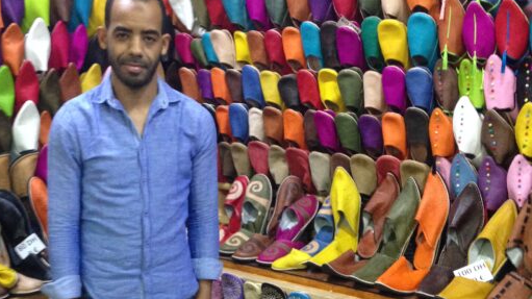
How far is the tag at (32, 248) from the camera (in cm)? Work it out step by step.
Edges: (18, 257), (41, 239)
Real size ≈ 9.4 cm
Apparent size = sqrt((41 - 18)^2 + (257 - 239)^2) = 29 px
Focal length ≈ 790 px
Depth = focal length * real size / apparent size = 790 * 9.4 / 29 = 256.1 cm
